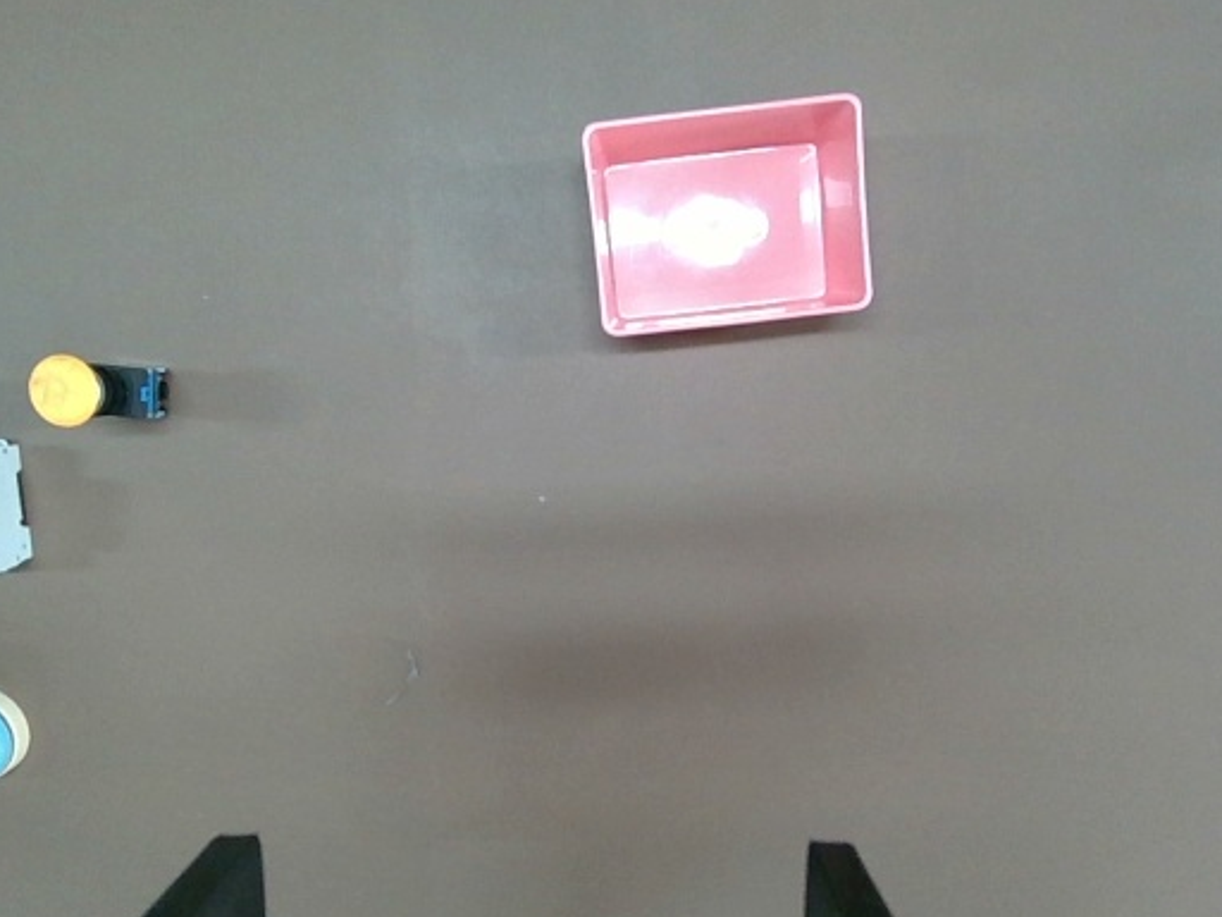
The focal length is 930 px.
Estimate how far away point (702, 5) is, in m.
0.526
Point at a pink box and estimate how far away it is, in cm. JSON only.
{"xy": [729, 208], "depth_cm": 54.4}
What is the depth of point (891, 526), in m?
0.580
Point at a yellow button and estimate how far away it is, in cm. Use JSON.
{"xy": [65, 388], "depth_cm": 49.2}
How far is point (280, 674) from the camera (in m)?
0.603
